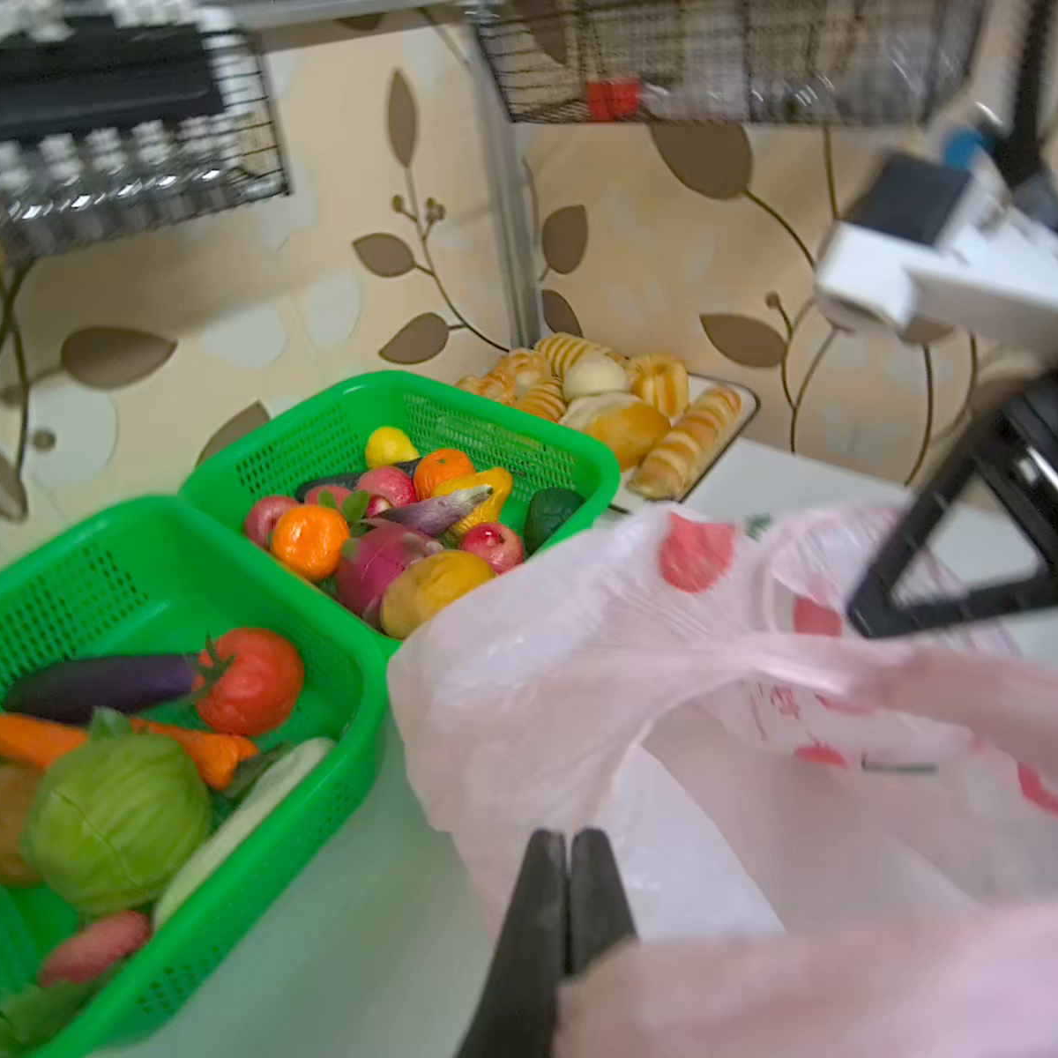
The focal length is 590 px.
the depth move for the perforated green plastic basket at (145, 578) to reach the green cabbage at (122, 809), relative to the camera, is closer
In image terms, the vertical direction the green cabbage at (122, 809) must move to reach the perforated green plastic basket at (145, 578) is up.
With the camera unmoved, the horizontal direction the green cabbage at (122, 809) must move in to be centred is right.
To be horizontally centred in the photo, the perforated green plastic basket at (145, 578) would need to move right.
